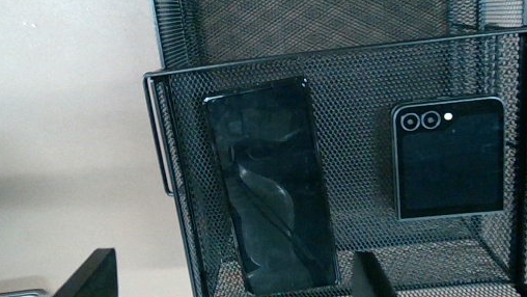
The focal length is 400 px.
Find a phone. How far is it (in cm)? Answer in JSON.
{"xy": [447, 141], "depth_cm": 26.2}
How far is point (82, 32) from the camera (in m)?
0.395
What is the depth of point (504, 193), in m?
0.269
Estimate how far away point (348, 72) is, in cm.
26.6
